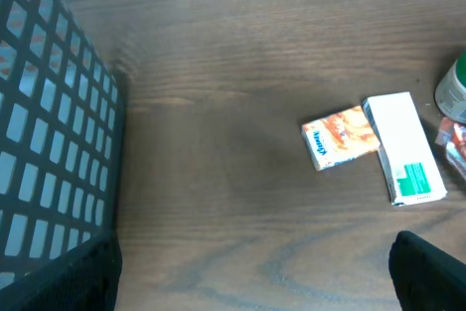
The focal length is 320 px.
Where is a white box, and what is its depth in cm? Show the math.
Pixel: (407, 162)
Edge pixels: (388, 95), (421, 202)
Size in pixels = sqrt((421 - 388)^2 + (202 - 95)^2) = 112 px
True size ≈ 12.4 cm
Depth = focal length * true size / size in pixels = 320 * 12.4 / 112 = 35.4 cm
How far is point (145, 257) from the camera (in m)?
0.362
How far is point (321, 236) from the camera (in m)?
0.348
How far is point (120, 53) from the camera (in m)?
0.485
